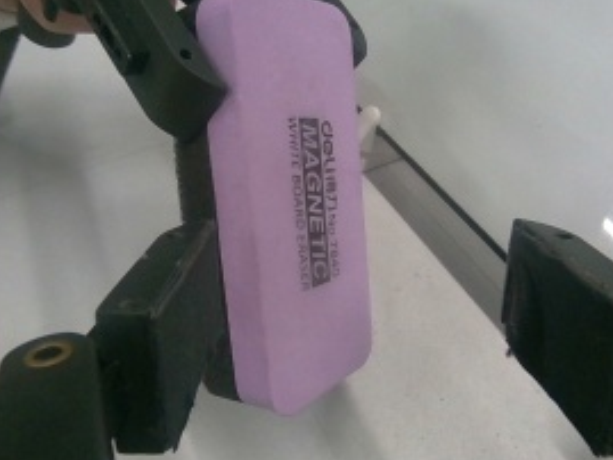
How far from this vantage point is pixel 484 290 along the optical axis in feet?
0.678

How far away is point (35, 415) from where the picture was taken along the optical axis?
0.055 m

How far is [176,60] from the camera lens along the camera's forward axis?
11.1 cm

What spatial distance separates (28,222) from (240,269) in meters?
0.185

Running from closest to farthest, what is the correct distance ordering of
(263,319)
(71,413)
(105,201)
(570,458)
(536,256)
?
(71,413) → (536,256) → (263,319) → (570,458) → (105,201)

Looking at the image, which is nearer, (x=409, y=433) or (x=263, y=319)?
(x=263, y=319)

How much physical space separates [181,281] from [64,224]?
8.21 inches

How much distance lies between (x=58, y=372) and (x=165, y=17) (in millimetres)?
85

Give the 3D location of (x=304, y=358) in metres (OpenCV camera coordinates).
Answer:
(-0.001, 0.035, 0.136)

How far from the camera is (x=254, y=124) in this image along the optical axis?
0.119m

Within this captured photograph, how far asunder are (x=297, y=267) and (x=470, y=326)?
96 millimetres

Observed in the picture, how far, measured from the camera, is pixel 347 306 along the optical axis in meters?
0.148

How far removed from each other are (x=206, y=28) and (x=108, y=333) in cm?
7.9

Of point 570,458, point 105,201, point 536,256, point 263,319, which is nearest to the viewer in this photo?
point 536,256

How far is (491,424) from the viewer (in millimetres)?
170

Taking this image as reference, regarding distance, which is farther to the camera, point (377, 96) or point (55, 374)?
point (377, 96)

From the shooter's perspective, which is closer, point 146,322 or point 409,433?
point 146,322

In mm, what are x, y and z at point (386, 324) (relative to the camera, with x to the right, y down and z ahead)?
(32, 38, 200)

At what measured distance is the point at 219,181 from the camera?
4.93 inches

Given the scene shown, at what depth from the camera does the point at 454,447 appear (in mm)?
167

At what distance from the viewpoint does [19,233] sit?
256mm

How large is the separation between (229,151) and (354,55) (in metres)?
0.059

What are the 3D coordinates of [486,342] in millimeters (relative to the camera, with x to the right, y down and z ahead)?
(70, 44, 191)
